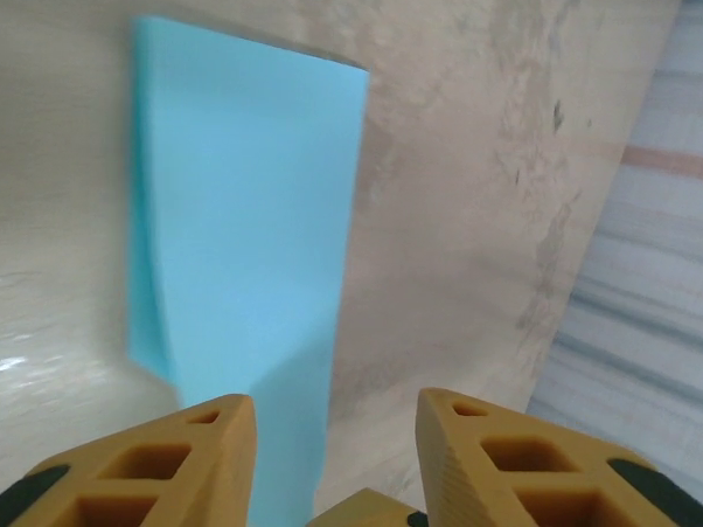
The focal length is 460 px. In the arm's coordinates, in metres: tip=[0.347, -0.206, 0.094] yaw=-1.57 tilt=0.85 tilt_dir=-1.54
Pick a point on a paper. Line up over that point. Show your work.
Paper: at (241, 224)
Spot straight below the gripper: (143, 285)
Offset right in the picture ~ 0.036 m
Offset up in the picture ~ 0.010 m
Picture right, in the arm's axes = (cos(yaw), sin(yaw)) = (cos(-1.57), sin(-1.57)) = (0.001, -1.000)
Picture up, in the arm's axes = (-sin(yaw), cos(yaw)) = (1.000, 0.001)
Move = offset right * picture right + offset up * picture up = 0.036 * (0.001, -1.000) + 0.010 * (1.000, 0.001) = (0.010, -0.036) m
New position = tip + move = (0.347, -0.206) + (0.010, -0.036) = (0.357, -0.242) m
Length of the move = sqrt(0.010**2 + (-0.036)**2) = 0.037 m
Lined up already (within 0.02 m)? 0.037 >= 0.02, so no
